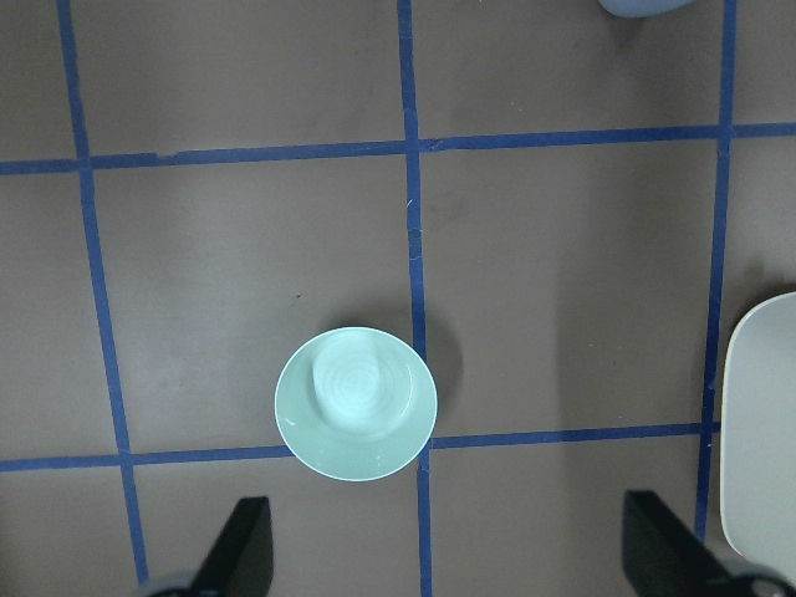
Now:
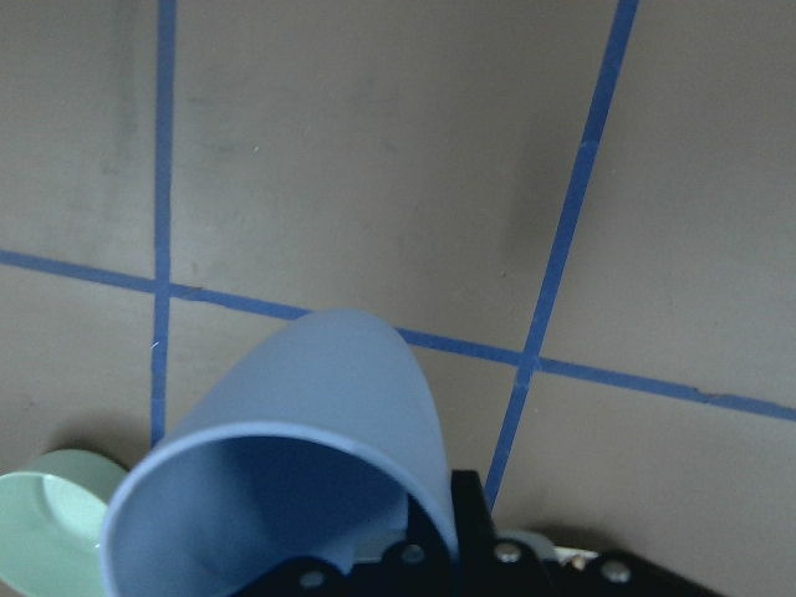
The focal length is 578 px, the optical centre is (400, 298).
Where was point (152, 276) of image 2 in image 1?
[402, 138]
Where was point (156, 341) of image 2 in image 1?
[410, 199]
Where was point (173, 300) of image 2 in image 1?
[422, 155]
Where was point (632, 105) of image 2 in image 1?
out of view
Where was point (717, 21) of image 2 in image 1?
out of view
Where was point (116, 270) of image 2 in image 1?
[370, 140]
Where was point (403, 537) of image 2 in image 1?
on the gripper
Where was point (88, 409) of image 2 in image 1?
[352, 287]
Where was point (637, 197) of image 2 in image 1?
out of view
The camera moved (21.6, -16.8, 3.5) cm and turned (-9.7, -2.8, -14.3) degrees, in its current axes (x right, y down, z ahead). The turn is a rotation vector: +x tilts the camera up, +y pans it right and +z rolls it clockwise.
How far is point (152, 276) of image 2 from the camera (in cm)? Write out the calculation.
Same point in image 1: (402, 138)
Lens distortion: small
Without the rotation = (402, 138) rotated by (9.7, 2.8, 14.3) degrees = (486, 36)
Shift in x = 486 − 152 = 334 px
Pixels from centre = 486 − 400 = 86 px
Depth = (focal length × move right − pixels from centre × move ahead) ÷ shift = (578 × 21.6 − 86 × 3.5) ÷ 334 = (12484.8 − 301) ÷ 334 = 12183.8 ÷ 334 = 36.5 cm
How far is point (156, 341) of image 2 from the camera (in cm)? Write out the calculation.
Same point in image 1: (410, 199)
Lens distortion: small
Without the rotation = (410, 199) rotated by (9.7, 2.8, 14.3) degrees = (477, 104)
Shift in x = 477 − 156 = 321 px
Pixels from centre = 477 − 400 = 77 px
Depth = (focal length × move right − pixels from centre × move ahead) ÷ shift = (578 × 21.6 − 77 × 3.5) ÷ 321 = (12484.8 − 269.5) ÷ 321 = 12215.3 ÷ 321 = 38.1 cm
